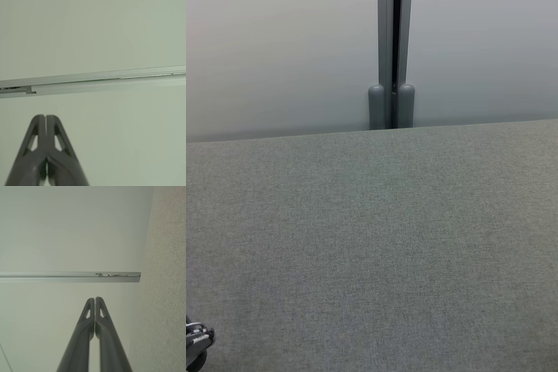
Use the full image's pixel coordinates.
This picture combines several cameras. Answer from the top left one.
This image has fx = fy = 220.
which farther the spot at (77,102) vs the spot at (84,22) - the spot at (77,102)
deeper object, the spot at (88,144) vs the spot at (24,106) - the spot at (88,144)
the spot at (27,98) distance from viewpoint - 29.8 inches
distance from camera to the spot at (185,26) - 30.5 inches
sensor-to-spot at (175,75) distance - 33.4 inches
